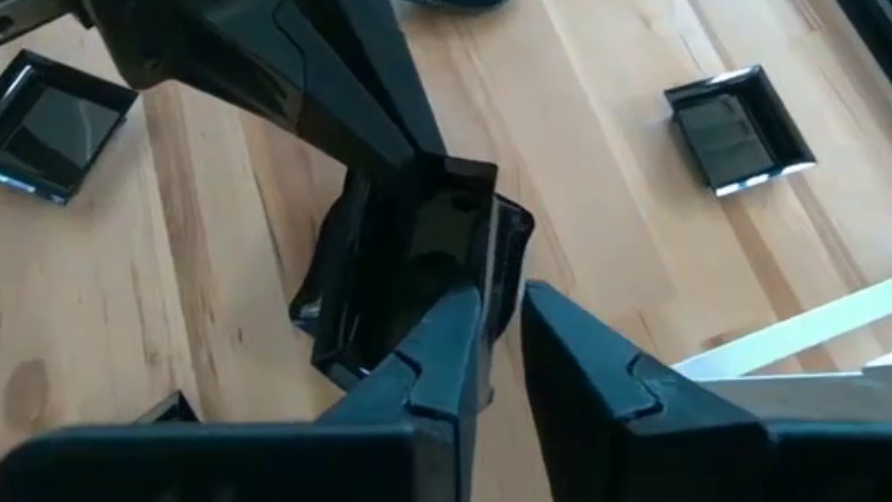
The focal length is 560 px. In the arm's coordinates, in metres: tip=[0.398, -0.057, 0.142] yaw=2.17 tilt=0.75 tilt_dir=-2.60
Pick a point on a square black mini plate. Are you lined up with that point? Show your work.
Square black mini plate: at (37, 140)
Where the gripper would land if lowered straight down: (455, 377)
Offset right in the image ≈ -0.198 m
Offset up in the image ≈ 0.102 m
Image right, in the arm's axes = (cos(yaw), sin(yaw)) = (cos(2.17), sin(2.17)) = (-0.564, 0.826)
Image up, in the arm's axes = (-sin(yaw), cos(yaw)) = (-0.826, -0.564)
Move = offset right * image right + offset up * image up = -0.198 * (-0.564, 0.826) + 0.102 * (-0.826, -0.564) = (0.027, -0.221) m
Goal = tip + move = (0.398, -0.057) + (0.027, -0.221) = (0.425, -0.278) m
Distance to move = sqrt(0.027^2 + (-0.221)^2) = 0.223 m
Lined up (within 0.02 m)? 0.223 >= 0.02, so no
